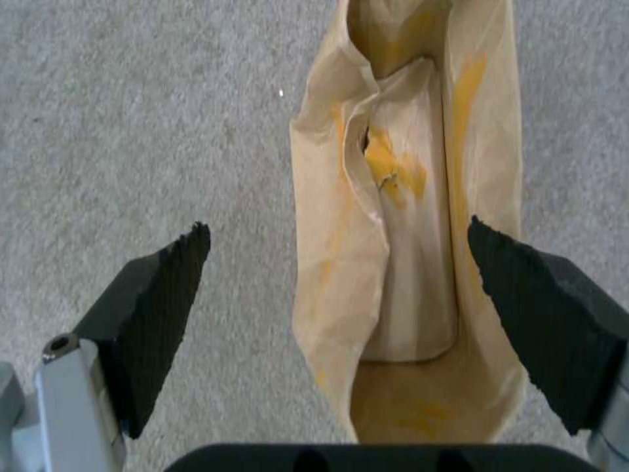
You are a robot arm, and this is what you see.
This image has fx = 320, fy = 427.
distance camera to pixel (191, 120) (cm): 22
pixel of the tan paper bag: (405, 217)
depth of pixel (236, 347) (cm): 20
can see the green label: false
